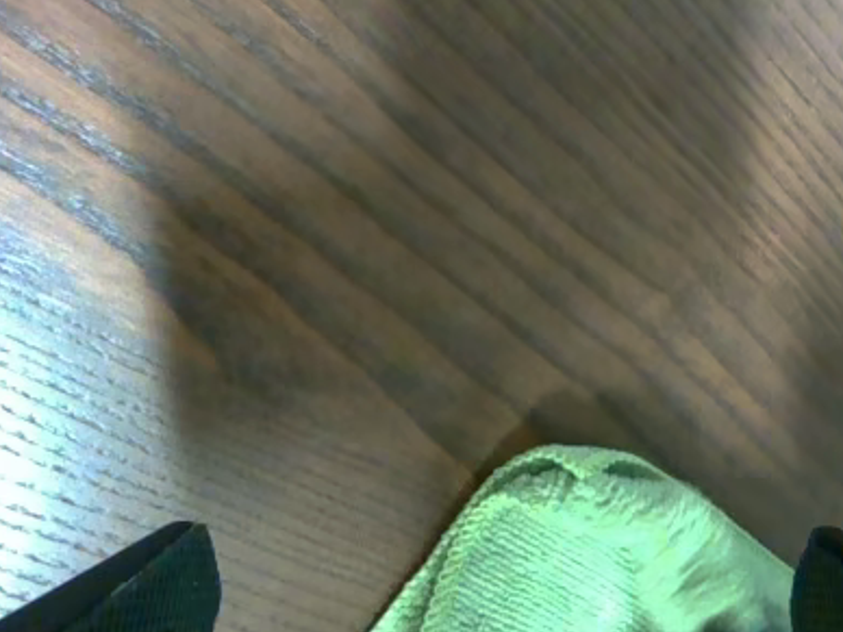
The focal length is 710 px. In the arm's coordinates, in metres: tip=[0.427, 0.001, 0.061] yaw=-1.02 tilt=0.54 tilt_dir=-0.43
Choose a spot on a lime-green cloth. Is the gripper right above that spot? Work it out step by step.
Lime-green cloth: pixel (596, 593)
Where the gripper would land: (351, 417)
Gap right in the picture ≈ 0.060 m
Gap up in the picture ≈ -0.052 m
Picture right, in the arm's axes = (cos(yaw), sin(yaw)) = (cos(-1.02), sin(-1.02)) = (0.523, -0.852)
Picture up, in the arm's axes = (-sin(yaw), cos(yaw)) = (0.852, 0.523)
Move = gap right * picture right + gap up * picture up = 0.060 * (0.523, -0.852) + (-0.052) * (0.852, 0.523) = (-0.013, -0.078) m
Target = tip + move = (0.427, 0.001) + (-0.013, -0.078) = (0.414, -0.077) m
Distance to move = sqrt((-0.013)^2 + (-0.078)^2) = 0.079 m
Lined up (within 0.02 m)? 0.079 >= 0.02, so no
